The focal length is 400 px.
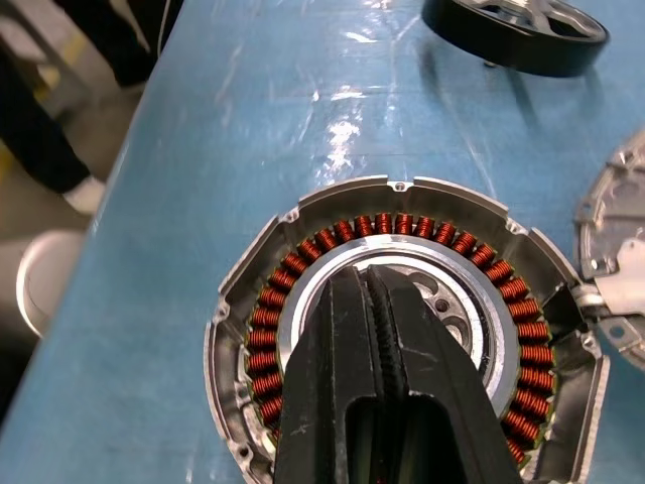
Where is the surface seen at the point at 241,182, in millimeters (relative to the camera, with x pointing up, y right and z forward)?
(24, -30, 158)

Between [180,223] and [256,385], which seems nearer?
[256,385]

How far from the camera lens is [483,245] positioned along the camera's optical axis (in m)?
0.116

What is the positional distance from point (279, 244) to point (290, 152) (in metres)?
0.058

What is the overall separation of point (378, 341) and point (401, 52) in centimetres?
17.1

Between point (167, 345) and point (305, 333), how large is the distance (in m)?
0.067

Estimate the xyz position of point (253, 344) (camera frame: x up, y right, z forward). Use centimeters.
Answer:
(-2.7, -1.7, 10.5)

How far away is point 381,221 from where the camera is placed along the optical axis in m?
0.124

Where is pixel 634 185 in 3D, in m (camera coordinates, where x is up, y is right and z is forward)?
(0.015, 0.083, 0.102)

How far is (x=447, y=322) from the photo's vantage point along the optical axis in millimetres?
108

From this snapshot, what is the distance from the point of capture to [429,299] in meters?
0.109

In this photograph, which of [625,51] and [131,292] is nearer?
[131,292]

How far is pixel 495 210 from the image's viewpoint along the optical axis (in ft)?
0.380

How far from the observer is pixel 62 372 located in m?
0.123

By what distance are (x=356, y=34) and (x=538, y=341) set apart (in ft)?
0.562

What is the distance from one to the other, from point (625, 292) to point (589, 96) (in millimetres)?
120

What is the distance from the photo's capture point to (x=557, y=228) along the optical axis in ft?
0.458

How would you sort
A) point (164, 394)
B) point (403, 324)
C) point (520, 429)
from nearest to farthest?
point (403, 324) → point (520, 429) → point (164, 394)

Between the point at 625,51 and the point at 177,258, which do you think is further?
the point at 625,51

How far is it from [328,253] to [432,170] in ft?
0.213

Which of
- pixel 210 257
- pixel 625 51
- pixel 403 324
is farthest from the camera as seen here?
pixel 625 51

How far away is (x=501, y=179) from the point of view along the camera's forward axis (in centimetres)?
15.2

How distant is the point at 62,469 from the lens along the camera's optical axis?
109 mm
